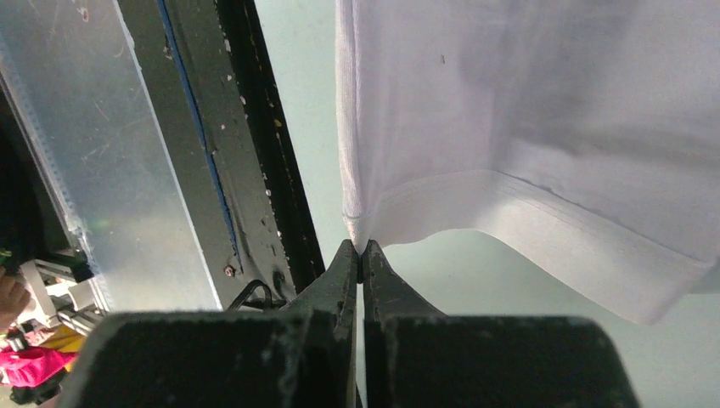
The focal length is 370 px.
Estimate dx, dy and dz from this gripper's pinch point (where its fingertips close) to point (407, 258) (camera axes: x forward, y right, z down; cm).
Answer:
(6.7, 2.7, 1.4)

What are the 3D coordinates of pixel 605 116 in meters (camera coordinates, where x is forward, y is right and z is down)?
(0.135, 0.090, -0.033)

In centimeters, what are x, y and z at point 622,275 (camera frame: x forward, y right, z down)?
(14.1, 10.1, 2.7)

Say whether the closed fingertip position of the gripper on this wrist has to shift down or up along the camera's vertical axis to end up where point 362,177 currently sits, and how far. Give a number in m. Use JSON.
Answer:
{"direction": "up", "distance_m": 0.027}

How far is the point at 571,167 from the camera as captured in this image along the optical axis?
0.147 metres

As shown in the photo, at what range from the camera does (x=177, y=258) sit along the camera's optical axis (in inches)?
15.44

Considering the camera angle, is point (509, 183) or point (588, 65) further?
point (509, 183)

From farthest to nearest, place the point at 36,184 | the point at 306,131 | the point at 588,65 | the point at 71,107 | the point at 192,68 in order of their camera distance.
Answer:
the point at 36,184 > the point at 71,107 > the point at 192,68 > the point at 306,131 > the point at 588,65

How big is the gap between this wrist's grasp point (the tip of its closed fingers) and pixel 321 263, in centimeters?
12.7

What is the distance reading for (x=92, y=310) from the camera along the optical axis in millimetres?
661

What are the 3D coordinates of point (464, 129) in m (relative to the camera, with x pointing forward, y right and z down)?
(0.151, 0.042, -0.031)

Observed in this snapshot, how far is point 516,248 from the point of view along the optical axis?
174mm

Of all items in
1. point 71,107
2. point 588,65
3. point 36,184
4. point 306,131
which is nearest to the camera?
point 588,65

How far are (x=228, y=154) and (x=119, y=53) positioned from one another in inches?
6.20

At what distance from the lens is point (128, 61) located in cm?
32.0

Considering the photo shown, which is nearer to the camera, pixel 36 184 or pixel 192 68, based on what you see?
pixel 192 68

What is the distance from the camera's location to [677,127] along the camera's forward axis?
0.123 m

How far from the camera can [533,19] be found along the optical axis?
13.7cm

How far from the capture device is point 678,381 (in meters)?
0.153

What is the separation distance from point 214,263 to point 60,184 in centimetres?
39.8

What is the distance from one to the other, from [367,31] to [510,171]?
0.288 feet

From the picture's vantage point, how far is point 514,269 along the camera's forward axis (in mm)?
179

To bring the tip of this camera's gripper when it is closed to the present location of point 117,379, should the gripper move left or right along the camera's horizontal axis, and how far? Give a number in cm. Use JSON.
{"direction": "left", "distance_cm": 2.1}

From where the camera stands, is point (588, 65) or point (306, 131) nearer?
point (588, 65)

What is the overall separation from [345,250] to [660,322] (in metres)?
0.135

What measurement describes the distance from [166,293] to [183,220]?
0.141 meters

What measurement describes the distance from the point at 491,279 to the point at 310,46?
162mm
